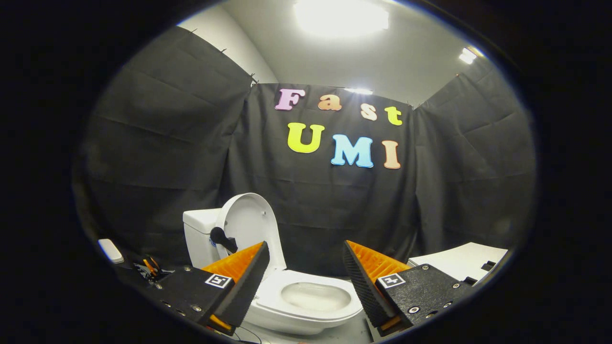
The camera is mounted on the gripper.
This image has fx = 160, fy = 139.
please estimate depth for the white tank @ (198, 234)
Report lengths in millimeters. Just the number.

313

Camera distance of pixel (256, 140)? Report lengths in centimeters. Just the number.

111.9

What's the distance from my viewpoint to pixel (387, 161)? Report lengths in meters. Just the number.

1.171

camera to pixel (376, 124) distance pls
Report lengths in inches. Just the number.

48.9

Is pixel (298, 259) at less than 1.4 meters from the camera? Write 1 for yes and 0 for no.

1

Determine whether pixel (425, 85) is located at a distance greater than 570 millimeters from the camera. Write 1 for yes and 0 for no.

1

